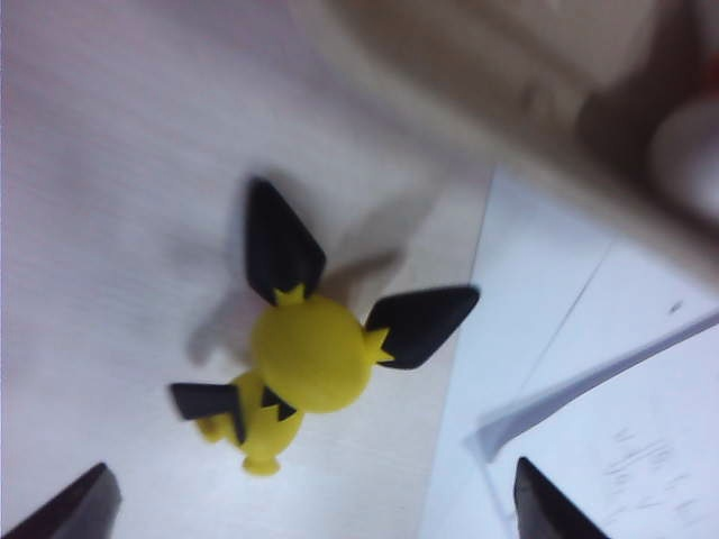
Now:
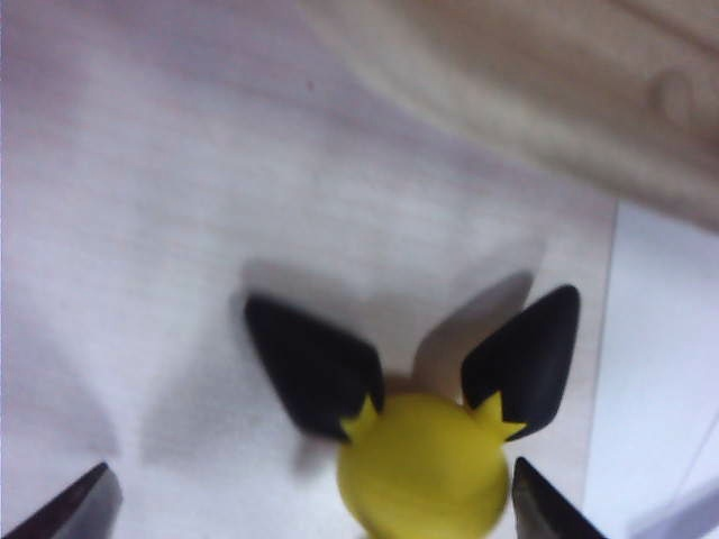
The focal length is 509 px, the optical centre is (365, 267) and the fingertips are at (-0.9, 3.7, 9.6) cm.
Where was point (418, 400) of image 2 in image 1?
[333, 305]
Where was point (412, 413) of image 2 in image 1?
[325, 311]
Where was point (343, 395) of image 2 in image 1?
[289, 275]
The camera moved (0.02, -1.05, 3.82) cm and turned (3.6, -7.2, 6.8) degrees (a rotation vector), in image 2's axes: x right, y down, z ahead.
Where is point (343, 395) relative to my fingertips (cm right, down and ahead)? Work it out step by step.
In image 1: (289, 275)
Lens distortion: small
With the camera's turn undone = (289, 275) rotated by (-3.6, 7.2, -6.8) degrees = (357, 312)
Shift in y = 312 - 395 = -83 px
Pixels from centre = 312 - 267 = 45 px
Depth = (focal length · move down - pixels from centre · move ahead) / shift = (509 · (-1.05) - 45 · 3.82) / (-83) = (-534.45 - 171.9) / (-83) = -706.35 / (-83) = 8.5 cm
Right of the camera = (x - centre x) · depth / focal length = (343 - 365) · 8.5 / 509 = -0.4 cm
Down from the camera = (y - centre y) · depth / focal length = (395 - 267) · 8.5 / 509 = 2.1 cm
Offset = (right, down, depth) - fingertips = (-0.4, 2.1, 8.5) - (-0.9, 3.7, 9.6) = (0.5, -1.6, -1.1) cm
Would the fingertips close on that exact spot? no
